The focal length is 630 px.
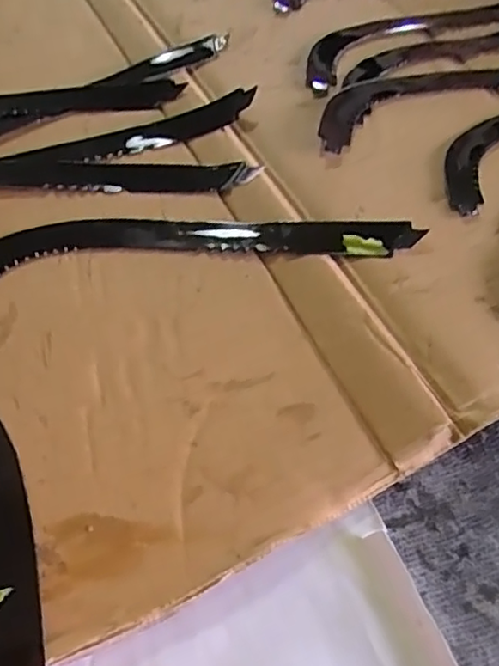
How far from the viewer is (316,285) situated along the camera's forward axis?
0.907ft

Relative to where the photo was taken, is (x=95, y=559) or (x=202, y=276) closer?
(x=95, y=559)

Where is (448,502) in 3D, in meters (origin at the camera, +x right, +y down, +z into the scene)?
(0.075, 0.064, 0.233)

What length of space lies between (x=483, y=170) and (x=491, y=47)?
0.127 metres

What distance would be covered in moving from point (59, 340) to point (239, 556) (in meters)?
0.114

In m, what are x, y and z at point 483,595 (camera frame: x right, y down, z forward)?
(0.081, 0.091, 0.214)

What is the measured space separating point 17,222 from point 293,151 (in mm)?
141

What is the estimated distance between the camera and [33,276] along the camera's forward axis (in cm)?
28.4

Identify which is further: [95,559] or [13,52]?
[13,52]

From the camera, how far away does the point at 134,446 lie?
0.234 m

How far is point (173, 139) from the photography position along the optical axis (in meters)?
0.332

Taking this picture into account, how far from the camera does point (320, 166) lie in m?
0.320

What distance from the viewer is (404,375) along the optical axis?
249mm

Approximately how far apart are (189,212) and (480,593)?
20.4 centimetres

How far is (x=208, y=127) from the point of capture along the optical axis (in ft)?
1.102

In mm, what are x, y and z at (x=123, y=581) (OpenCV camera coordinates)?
(-41, 81, 207)

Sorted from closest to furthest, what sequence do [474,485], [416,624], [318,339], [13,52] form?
1. [416,624]
2. [474,485]
3. [318,339]
4. [13,52]

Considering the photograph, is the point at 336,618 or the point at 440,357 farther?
the point at 440,357

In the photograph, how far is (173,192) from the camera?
0.314 m

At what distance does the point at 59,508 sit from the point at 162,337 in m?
0.077

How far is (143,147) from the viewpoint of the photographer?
0.330m

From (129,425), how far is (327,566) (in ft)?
0.290

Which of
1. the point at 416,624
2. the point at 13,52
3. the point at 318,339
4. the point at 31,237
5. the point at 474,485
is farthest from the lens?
the point at 13,52
